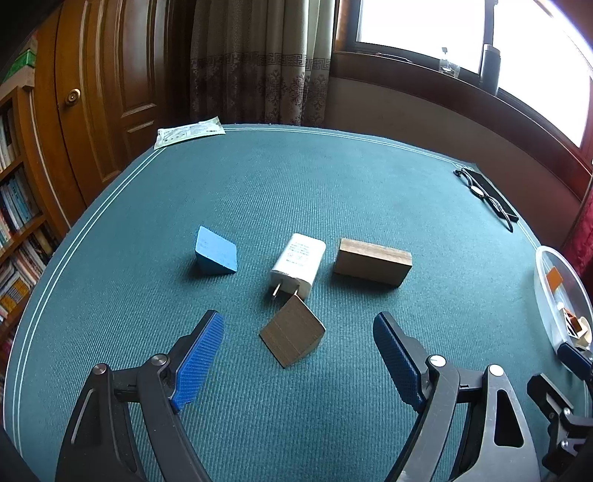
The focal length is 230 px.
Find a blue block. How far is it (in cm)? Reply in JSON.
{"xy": [215, 253], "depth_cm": 16.6}
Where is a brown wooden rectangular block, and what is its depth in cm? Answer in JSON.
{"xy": [359, 260], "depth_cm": 16.6}
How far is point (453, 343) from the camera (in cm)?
14.0
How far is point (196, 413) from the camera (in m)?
0.10
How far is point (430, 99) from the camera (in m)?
0.51
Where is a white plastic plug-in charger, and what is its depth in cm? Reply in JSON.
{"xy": [293, 273], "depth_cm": 15.1}
